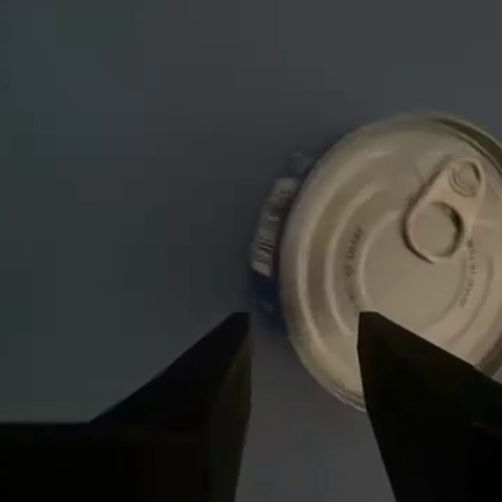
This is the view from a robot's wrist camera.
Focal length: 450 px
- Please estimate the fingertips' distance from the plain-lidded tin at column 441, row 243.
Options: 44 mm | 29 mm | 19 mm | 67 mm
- 44 mm
